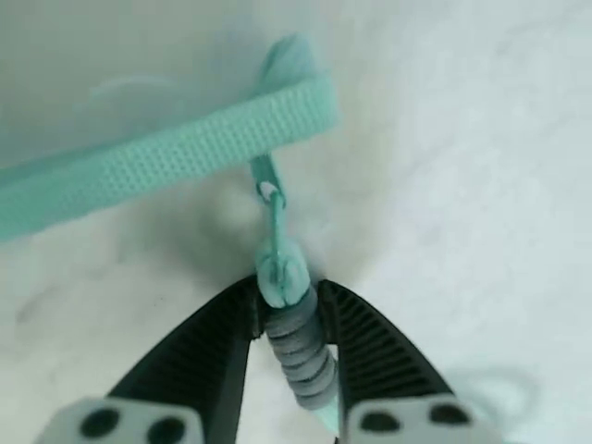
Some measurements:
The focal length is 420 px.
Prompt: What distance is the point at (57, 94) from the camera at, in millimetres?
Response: 98 mm

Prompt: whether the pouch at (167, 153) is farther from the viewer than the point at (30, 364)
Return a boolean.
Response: false

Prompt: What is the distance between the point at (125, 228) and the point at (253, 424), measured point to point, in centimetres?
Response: 8.4 cm

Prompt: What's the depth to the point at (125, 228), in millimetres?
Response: 118 mm

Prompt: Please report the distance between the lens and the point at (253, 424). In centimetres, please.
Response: 15.0 cm

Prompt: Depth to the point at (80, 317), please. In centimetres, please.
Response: 12.8 cm

